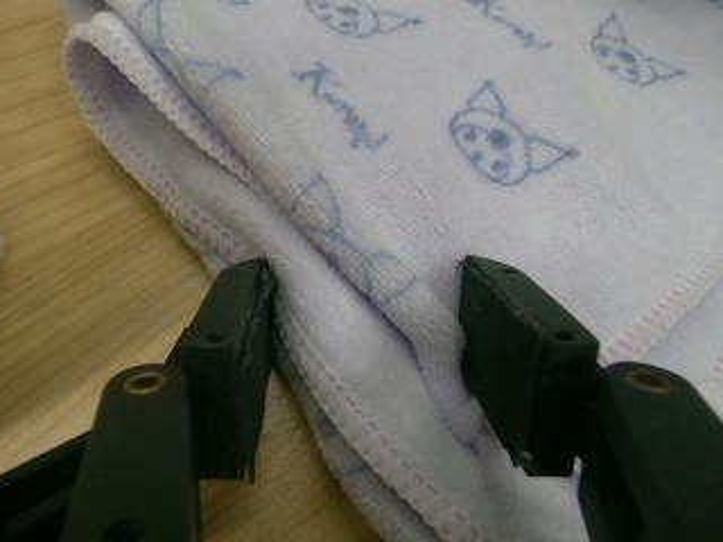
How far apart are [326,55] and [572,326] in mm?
72

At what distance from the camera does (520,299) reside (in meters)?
0.078

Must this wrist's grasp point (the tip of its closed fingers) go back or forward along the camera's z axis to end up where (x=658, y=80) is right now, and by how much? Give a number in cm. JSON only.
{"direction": "forward", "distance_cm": 3.0}

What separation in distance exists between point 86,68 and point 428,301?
8.2 centimetres

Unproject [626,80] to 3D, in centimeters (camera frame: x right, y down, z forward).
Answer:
(7.2, -5.2, 14.0)

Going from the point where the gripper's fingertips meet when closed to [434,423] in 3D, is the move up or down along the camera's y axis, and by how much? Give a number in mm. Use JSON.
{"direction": "down", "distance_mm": 18}

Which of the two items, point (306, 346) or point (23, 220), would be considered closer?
point (306, 346)

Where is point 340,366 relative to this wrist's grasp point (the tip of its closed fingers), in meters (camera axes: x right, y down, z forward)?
(-0.003, 0.008, -0.032)

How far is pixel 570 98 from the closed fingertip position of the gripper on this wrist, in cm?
6.9

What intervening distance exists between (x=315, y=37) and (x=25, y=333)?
90 mm

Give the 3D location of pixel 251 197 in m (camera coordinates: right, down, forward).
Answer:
(-0.021, -0.014, 0.090)

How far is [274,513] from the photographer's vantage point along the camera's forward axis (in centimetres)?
9.4

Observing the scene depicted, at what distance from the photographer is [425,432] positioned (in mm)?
83

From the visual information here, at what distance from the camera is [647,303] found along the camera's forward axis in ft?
0.335

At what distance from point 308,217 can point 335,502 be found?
57 mm

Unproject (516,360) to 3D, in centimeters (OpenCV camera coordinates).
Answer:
(2.3, 1.3, 7.5)

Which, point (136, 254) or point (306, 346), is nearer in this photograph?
point (306, 346)

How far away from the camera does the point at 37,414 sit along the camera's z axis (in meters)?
0.092

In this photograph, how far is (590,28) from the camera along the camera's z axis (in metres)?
0.146

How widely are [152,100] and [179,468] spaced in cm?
6.9

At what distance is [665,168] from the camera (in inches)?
4.68

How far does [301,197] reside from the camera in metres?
0.086

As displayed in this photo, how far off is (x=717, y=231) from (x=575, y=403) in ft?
0.229

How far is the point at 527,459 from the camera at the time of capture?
0.074 metres
